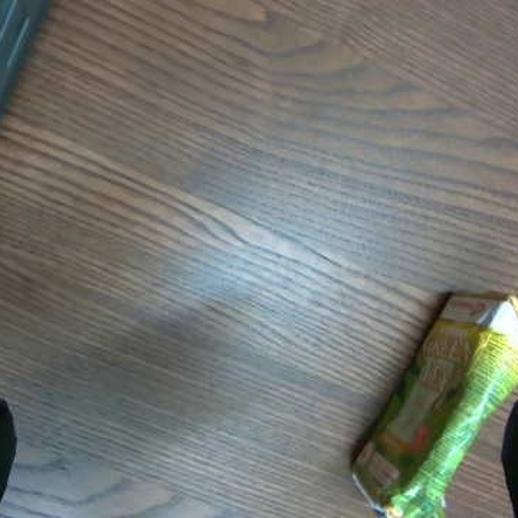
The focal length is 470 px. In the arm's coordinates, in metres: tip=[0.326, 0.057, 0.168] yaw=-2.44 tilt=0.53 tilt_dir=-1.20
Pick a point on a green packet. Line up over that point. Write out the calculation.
Green packet: at (489, 338)
Where the gripper would land: (192, 331)
Error right in the picture ≈ 0.150 m
Error up in the picture ≈ 0.000 m
Picture right, in the arm's axes = (cos(yaw), sin(yaw)) = (cos(-2.44), sin(-2.44)) = (-0.764, -0.645)
Picture up, in the arm's axes = (-sin(yaw), cos(yaw)) = (0.645, -0.764)
Move = error right × picture right + error up × picture up = 0.150 × (-0.764, -0.645) + 0.000 × (0.645, -0.764) = (-0.115, -0.097) m
New position = tip + move = (0.326, 0.057) + (-0.115, -0.097) = (0.211, -0.040) m
Distance to move = √((-0.115)² + (-0.097)²) = 0.150 m
Lined up before moving (within 0.02 m)? 0.150 ≥ 0.02, so no
